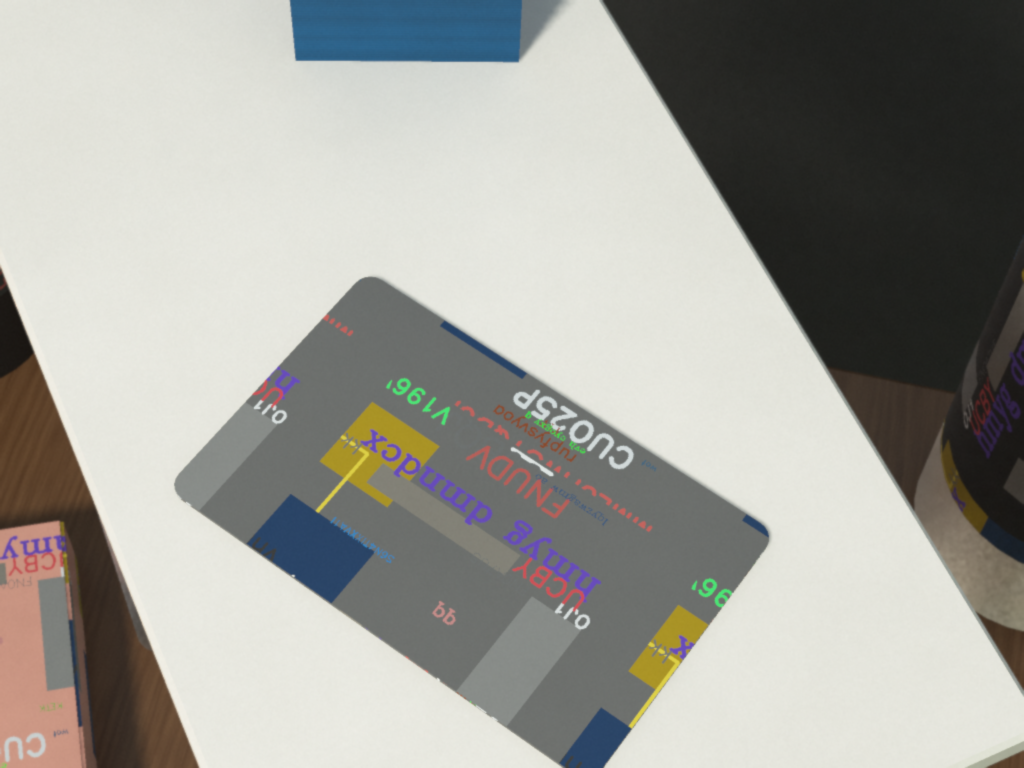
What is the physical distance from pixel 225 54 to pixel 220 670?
125 millimetres

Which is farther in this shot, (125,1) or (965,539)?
(965,539)

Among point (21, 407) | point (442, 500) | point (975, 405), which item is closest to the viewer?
point (442, 500)

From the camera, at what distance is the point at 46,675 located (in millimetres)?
580

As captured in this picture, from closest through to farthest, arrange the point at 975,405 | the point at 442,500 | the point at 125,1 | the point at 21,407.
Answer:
1. the point at 442,500
2. the point at 125,1
3. the point at 975,405
4. the point at 21,407

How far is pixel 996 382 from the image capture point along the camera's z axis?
552mm

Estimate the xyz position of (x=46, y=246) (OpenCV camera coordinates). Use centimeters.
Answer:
(-8.3, -2.4, 36.8)

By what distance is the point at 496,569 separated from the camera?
0.338 meters

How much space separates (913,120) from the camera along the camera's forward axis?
999 mm

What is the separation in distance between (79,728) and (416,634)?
0.269 m

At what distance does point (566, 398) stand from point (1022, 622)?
310mm

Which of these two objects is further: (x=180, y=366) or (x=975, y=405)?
(x=975, y=405)

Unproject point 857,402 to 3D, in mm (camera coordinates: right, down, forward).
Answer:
(111, 6, 664)

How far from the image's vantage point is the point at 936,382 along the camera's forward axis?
3.908 ft

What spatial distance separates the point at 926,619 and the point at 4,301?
1.227 ft

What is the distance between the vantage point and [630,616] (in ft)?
1.098

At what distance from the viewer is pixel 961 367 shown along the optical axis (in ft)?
3.846

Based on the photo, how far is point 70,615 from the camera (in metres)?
0.591

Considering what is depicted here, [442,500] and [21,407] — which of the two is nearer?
[442,500]

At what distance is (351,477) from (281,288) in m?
0.040

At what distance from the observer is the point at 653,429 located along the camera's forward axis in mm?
353

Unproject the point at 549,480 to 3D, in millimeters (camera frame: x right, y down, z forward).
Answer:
(6, 16, 347)

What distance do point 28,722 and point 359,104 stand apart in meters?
0.259
